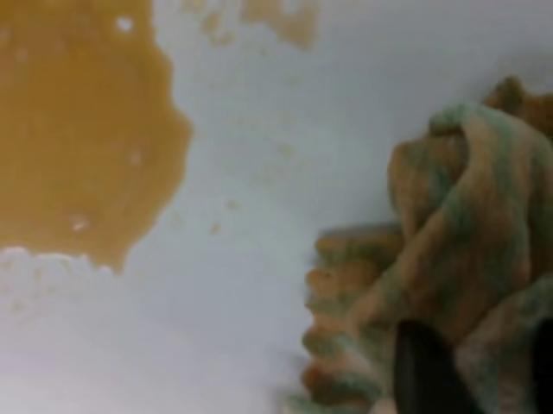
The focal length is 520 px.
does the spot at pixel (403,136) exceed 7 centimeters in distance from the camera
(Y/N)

Y

